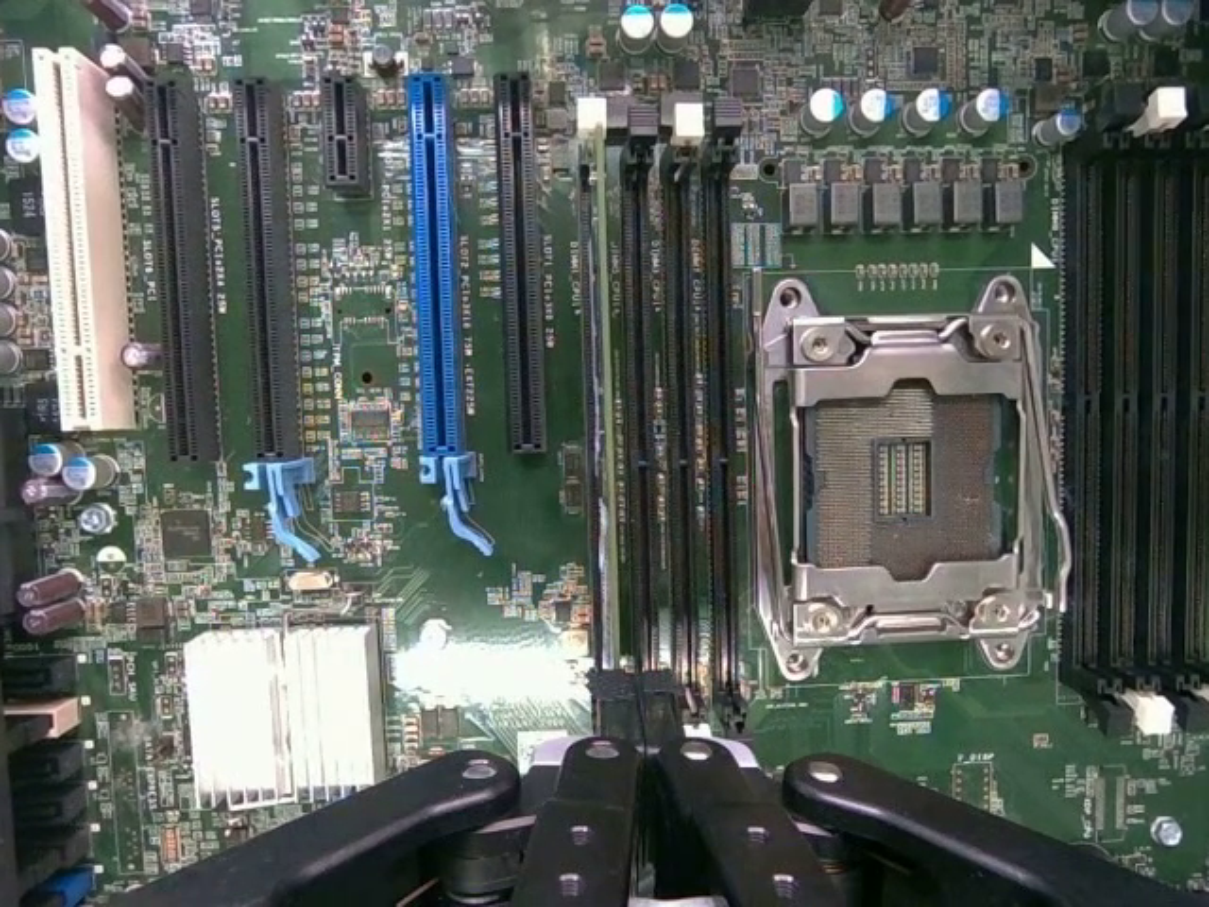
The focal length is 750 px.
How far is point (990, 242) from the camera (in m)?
0.192
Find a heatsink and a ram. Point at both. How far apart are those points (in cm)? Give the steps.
Heatsink: pixel (286, 709), depth ≈ 18.2 cm
Ram: pixel (601, 378), depth ≈ 18.7 cm
Difference across the image ≈ 11.3 cm
Depth difference = 18.7 - 18.2 = 0.5 cm
Distance = √(difference across the image² + depth difference²) = √(11.3² + 0.5²) = 11.3 cm
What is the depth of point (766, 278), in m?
0.190
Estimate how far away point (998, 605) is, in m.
0.192
